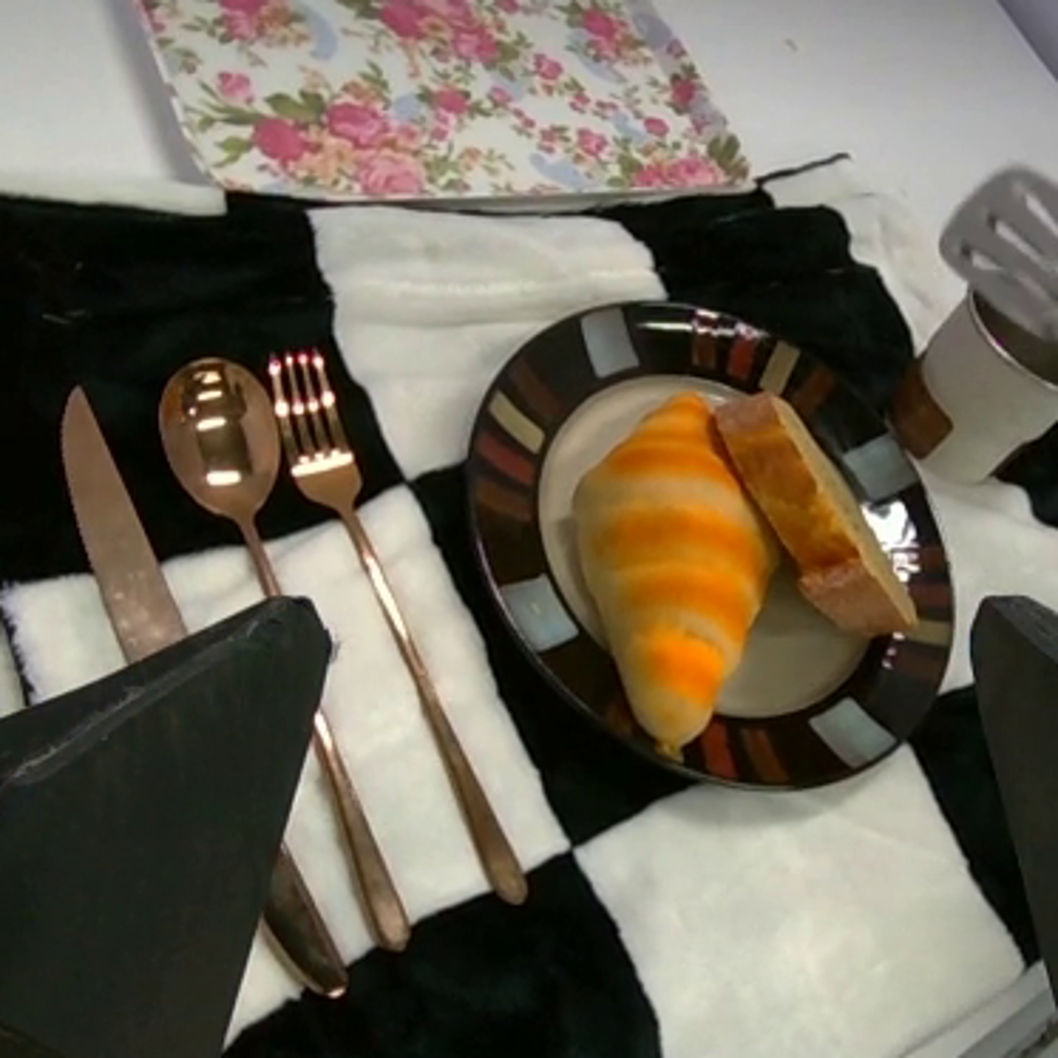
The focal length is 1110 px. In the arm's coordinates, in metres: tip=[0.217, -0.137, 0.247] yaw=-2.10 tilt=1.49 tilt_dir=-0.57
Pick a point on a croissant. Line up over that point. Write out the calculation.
Croissant: at (673, 546)
Going straight down, the gripper lands at: (325, 955)
Error right in the picture ~ 0.091 m
Error up in the picture ~ 0.139 m
Picture right, in the arm's axes = (cos(yaw), sin(yaw)) = (cos(-2.10), sin(-2.10)) = (-0.505, -0.863)
Picture up, in the arm's axes = (-sin(yaw), cos(yaw)) = (0.863, -0.505)
Move = error right * picture right + error up * picture up = 0.091 * (-0.505, -0.863) + 0.139 * (0.863, -0.505) = (0.074, -0.149) m
New position = tip + move = (0.217, -0.137) + (0.074, -0.149) = (0.291, -0.286) m
Length of the move = sqrt(0.074**2 + (-0.149)**2) = 0.166 m
Lined up already (within 0.02 m)? 0.166 >= 0.02, so no
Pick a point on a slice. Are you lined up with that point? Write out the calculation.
Slice: at (795, 483)
Going straight down, the gripper lands at: (325, 955)
Error right in the picture ~ 0.130 m
Error up in the picture ~ 0.163 m
Picture right, in the arm's axes = (cos(yaw), sin(yaw)) = (cos(-2.10), sin(-2.10)) = (-0.505, -0.863)
Picture up, in the arm's axes = (-sin(yaw), cos(yaw)) = (0.863, -0.505)
Move = error right * picture right + error up * picture up = 0.130 * (-0.505, -0.863) + 0.163 * (0.863, -0.505) = (0.075, -0.195) m
New position = tip + move = (0.217, -0.137) + (0.075, -0.195) = (0.292, -0.332) m
Length of the move = sqrt(0.075**2 + (-0.195)**2) = 0.209 m
Lined up (within 0.02 m)? 0.209 >= 0.02, so no
